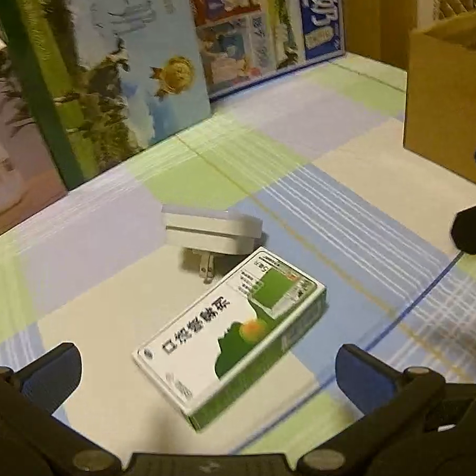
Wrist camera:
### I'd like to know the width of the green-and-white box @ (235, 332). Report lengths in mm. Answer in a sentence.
The physical width of the green-and-white box @ (235, 332) comes out to 59 mm.

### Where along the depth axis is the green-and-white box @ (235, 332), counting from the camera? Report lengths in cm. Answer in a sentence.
Relative to the camera, the green-and-white box @ (235, 332) sits at a depth of 22.2 cm.

